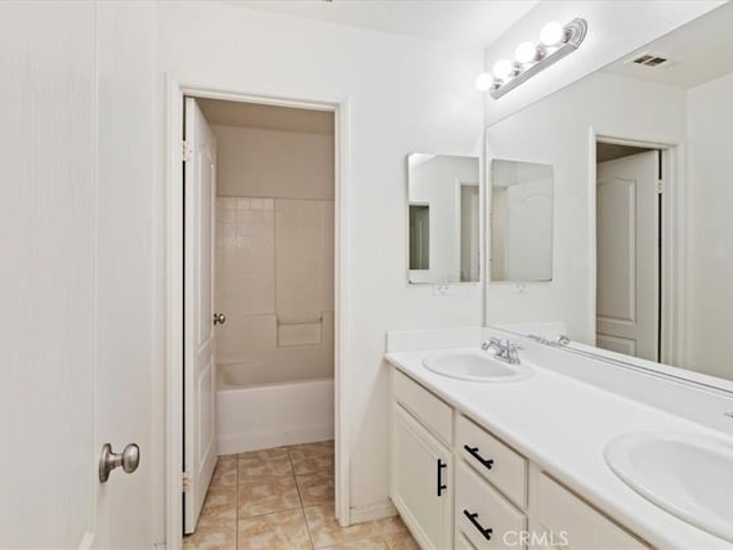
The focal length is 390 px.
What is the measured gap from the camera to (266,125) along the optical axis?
319 cm

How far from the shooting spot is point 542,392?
1430mm

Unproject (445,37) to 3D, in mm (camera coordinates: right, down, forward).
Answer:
(404, -1218, 2024)

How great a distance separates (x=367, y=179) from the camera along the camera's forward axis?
6.39ft

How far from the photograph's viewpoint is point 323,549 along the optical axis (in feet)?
5.81

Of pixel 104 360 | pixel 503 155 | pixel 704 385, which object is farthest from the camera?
pixel 503 155

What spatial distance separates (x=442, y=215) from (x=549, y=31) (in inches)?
35.3

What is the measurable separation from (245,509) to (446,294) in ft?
5.04

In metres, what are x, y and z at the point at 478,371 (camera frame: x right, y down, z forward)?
(0.54, 0.46, 1.89)

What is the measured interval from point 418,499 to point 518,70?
6.51ft

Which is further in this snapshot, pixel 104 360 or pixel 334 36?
pixel 334 36

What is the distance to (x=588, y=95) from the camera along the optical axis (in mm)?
1566

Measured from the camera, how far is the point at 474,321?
2138 mm

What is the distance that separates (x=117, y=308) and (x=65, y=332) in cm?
39

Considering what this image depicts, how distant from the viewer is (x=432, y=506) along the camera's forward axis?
156 centimetres

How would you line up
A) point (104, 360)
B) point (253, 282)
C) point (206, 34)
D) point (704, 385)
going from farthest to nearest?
point (253, 282), point (206, 34), point (704, 385), point (104, 360)

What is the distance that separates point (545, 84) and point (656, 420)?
1429mm

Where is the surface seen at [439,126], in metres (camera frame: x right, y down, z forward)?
(0.38, -0.78, 2.06)

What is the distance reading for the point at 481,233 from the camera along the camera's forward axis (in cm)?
216

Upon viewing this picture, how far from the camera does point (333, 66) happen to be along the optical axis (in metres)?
1.90

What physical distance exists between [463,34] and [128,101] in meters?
1.67

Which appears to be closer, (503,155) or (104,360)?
(104,360)
